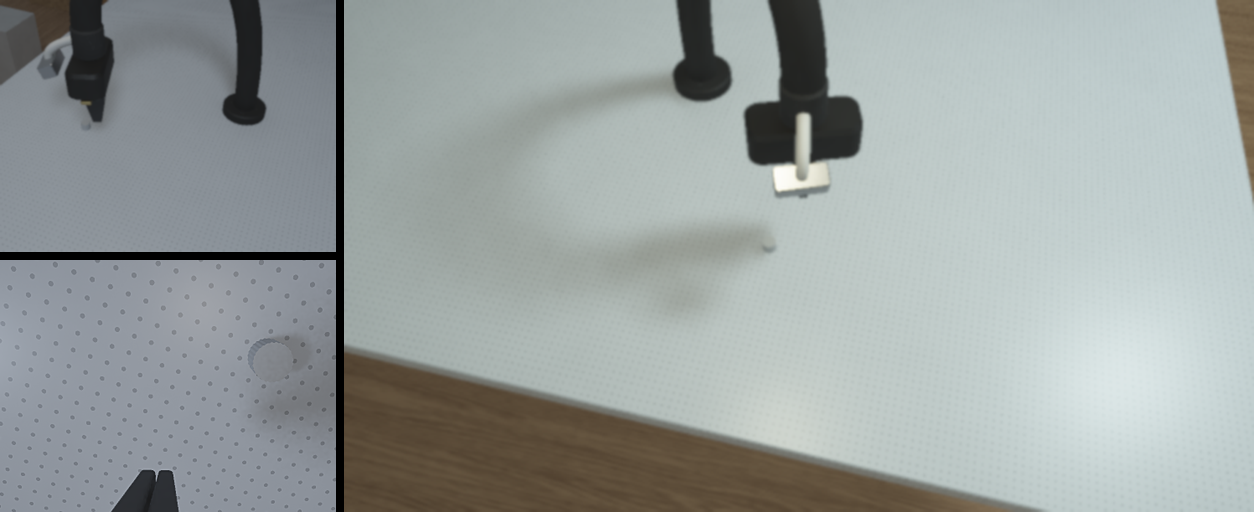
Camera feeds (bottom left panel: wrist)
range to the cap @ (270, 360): 142 millimetres
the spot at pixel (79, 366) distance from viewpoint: 164 millimetres
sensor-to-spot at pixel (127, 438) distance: 172 millimetres
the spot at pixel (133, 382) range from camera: 164 millimetres
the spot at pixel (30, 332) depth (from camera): 161 millimetres
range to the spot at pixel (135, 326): 157 millimetres
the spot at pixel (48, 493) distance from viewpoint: 184 millimetres
